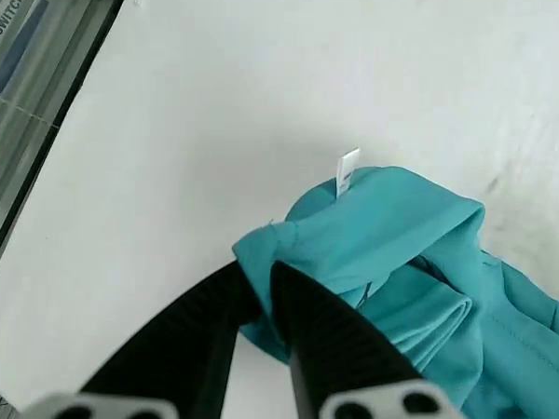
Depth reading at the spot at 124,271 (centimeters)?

Somewhere near 33.6 centimetres.

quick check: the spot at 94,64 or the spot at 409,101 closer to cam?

The spot at 409,101, I think.

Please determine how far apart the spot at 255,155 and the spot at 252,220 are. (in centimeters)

About 5.1 centimetres apart.

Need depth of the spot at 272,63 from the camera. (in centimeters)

Around 33.4 centimetres.

